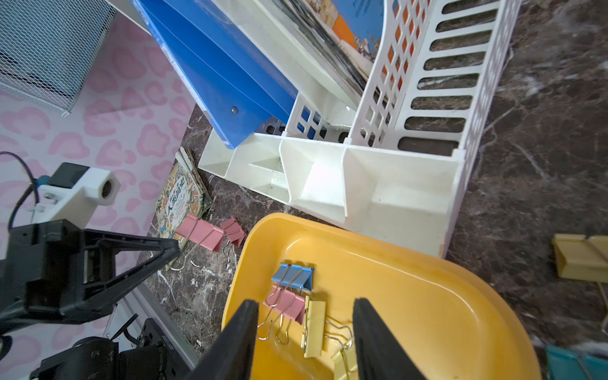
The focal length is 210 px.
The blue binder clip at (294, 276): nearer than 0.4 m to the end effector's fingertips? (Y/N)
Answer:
Y
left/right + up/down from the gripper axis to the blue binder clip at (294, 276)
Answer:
left 0.010 m / down 0.118 m
